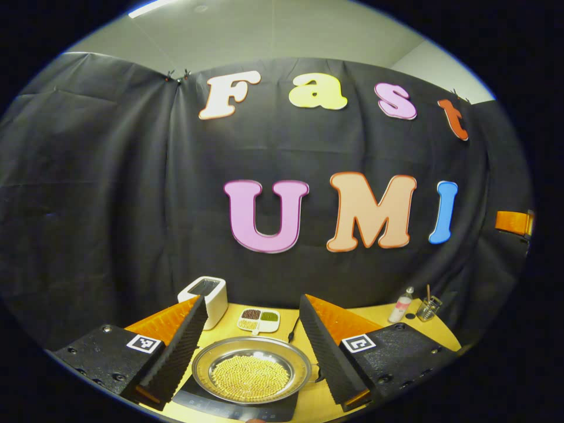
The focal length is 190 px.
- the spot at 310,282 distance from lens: 658 millimetres
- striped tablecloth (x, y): not found
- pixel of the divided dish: 258,320
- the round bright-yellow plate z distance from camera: not visible
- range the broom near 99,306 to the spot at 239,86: not found
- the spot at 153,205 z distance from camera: 632 millimetres
